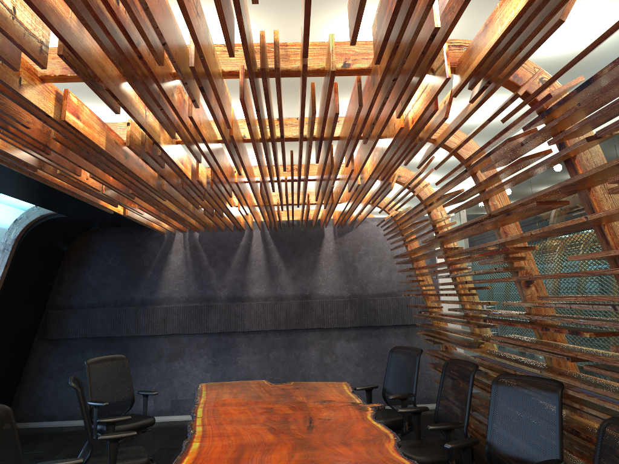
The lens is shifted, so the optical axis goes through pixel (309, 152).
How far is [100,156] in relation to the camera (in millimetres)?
4198

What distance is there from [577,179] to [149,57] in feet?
7.25

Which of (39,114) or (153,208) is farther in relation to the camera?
(153,208)

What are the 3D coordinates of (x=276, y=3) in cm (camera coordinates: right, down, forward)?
(-20, -91, 325)

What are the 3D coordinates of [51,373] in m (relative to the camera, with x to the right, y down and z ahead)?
(-4.10, 3.51, 8.42)

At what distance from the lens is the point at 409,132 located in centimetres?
371

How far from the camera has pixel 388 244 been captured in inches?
358

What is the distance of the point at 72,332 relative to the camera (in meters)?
8.57

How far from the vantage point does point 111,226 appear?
897cm

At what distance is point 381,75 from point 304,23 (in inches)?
28.3

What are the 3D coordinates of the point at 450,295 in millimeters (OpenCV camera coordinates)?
(1436, 1464, 5418)

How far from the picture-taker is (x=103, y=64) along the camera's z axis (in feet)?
8.85

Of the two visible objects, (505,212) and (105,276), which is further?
(105,276)

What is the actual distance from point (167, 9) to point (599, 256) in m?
2.43

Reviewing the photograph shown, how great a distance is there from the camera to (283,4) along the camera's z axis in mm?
3257

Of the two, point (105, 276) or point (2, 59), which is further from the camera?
point (105, 276)

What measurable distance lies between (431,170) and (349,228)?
13.8ft

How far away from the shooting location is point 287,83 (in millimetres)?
4462

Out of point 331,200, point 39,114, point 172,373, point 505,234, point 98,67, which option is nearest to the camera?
point 98,67

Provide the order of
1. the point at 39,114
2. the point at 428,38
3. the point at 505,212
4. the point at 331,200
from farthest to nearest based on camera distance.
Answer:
1. the point at 331,200
2. the point at 505,212
3. the point at 39,114
4. the point at 428,38

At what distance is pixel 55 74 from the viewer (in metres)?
3.01

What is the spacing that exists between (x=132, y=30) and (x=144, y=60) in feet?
0.68

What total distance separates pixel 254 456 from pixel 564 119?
112 inches
